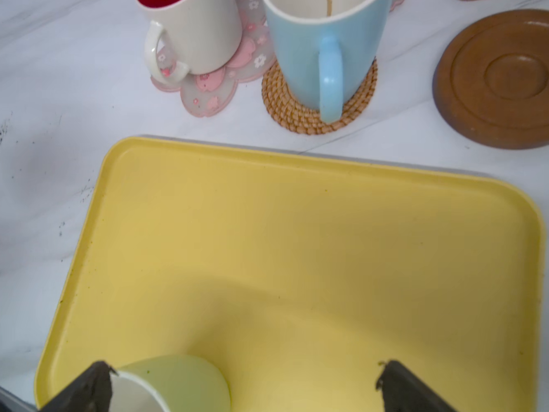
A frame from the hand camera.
sideways offset the light-blue mug @ column 326, row 35 vs gripper

51 millimeters to the right.

Vertical misalignment, gripper frame, to the light-blue mug @ column 326, row 35: how much and which way?

104 millimeters up.

Teleop check — nudging the hand 90 millimeters forward, would it still be short of the light-blue mug @ column 326, row 35?

Yes.

In this picture, the rattan coaster @ column 290, row 114 is left of the gripper or right?

Right.

